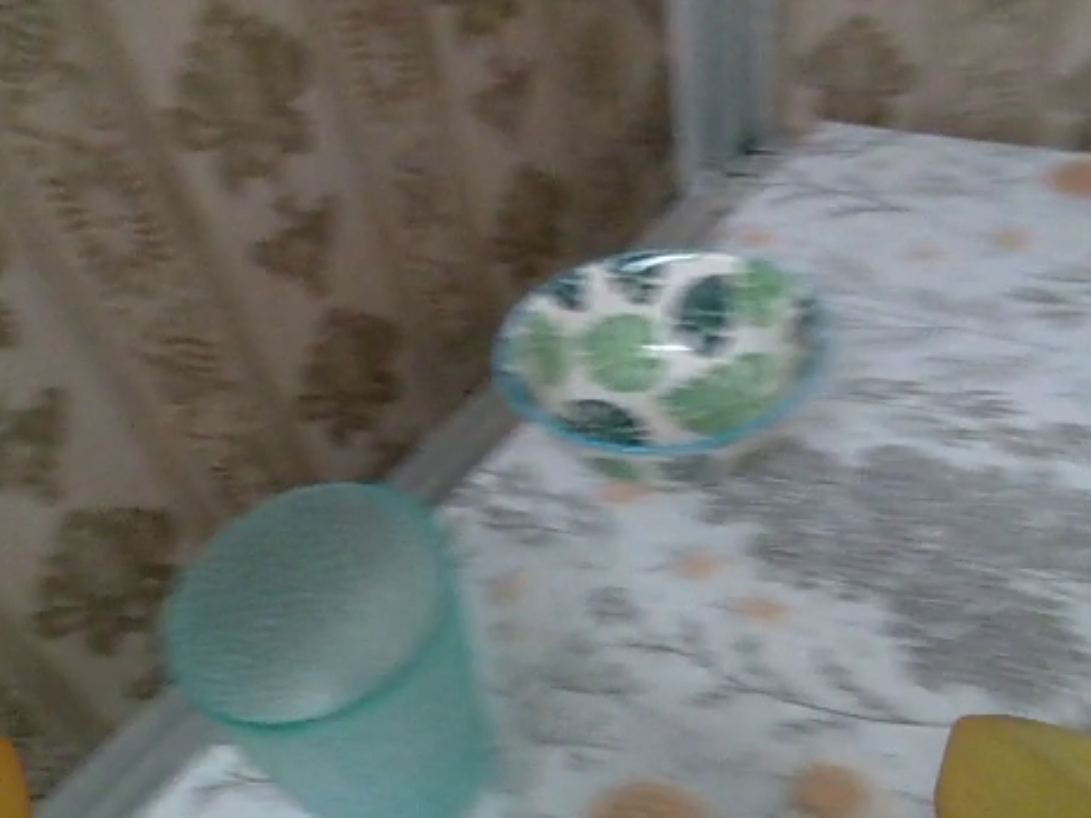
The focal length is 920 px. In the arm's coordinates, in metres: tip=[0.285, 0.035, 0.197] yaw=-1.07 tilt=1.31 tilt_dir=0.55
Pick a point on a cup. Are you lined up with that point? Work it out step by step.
Cup: at (335, 661)
Spot straight below the gripper: below the picture
Gap right in the picture ≈ -0.048 m
Gap up in the picture ≈ 0.080 m
Picture right, in the arm's axes = (cos(yaw), sin(yaw)) = (cos(-1.07), sin(-1.07)) = (0.480, -0.877)
Picture up, in the arm's axes = (-sin(yaw), cos(yaw)) = (0.877, 0.480)
Move = gap right × picture right + gap up × picture up = -0.048 × (0.480, -0.877) + 0.080 × (0.877, 0.480) = (0.047, 0.080) m
Goal = tip + move = (0.285, 0.035) + (0.047, 0.080) = (0.332, 0.115) m
Length of the move = √(0.047² + 0.080²) = 0.093 m
Lined up (within 0.02 m)? 0.093 ≥ 0.02, so no
